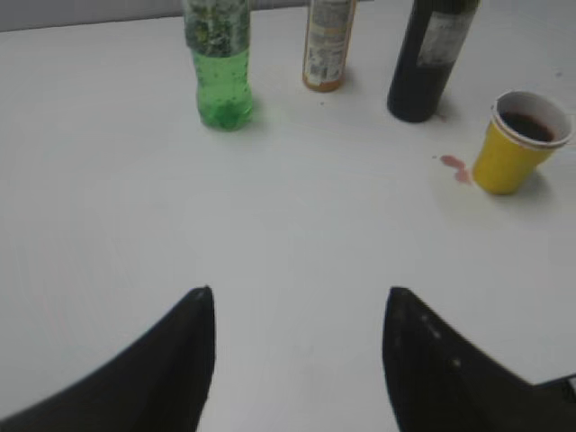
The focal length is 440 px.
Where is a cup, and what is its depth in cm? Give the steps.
Position in the image: (520, 145)
Opposite edges: (490, 117), (537, 165)
Span in pixels = √((537 - 490)² + (165 - 117)²) = 67 px
Physical span ≈ 6.0 cm
Depth = focal length × physical span / span in pixels = 440 × 6.0 / 67 = 39.4 cm
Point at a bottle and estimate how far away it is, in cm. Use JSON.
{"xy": [430, 58], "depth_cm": 43.8}
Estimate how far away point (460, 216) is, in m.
0.42
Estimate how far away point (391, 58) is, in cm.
58.0
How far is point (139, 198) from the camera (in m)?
0.41
